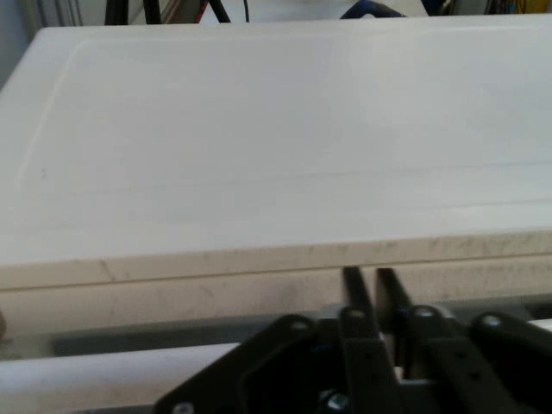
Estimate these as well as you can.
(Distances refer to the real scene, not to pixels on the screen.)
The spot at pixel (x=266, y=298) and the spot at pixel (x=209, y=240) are 0.043m apart.
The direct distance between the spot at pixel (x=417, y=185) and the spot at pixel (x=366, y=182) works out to 0.029m.
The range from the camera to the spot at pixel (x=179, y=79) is 0.401m.
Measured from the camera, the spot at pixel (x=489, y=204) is 0.281m away.
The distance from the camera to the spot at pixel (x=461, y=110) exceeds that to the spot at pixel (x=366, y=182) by 0.068m.
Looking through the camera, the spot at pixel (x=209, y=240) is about 0.259m away.
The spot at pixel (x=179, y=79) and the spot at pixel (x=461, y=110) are 0.208m apart.
